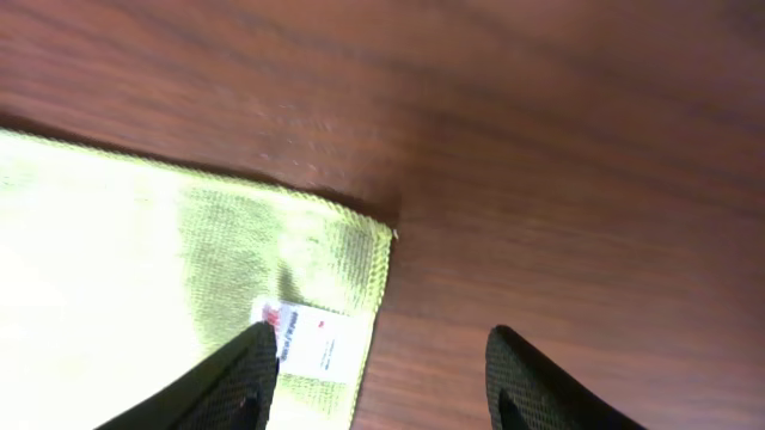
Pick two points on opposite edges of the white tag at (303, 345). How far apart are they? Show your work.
True size ≈ 2.5 cm
Opposite edges: (298, 374), (311, 307)
Size in the image = √((311 - 298)² + (374 - 307)²) = 68 px
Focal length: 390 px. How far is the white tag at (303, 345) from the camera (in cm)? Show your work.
Depth = focal length × true size / size in the image = 390 × 2.5 / 68 = 14.3 cm
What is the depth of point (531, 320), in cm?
14.0
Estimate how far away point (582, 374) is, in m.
0.14
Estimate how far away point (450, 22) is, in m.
0.13
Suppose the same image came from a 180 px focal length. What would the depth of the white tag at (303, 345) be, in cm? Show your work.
Depth = focal length × true size / size in the image = 180 × 2.5 / 68 = 6.6 cm
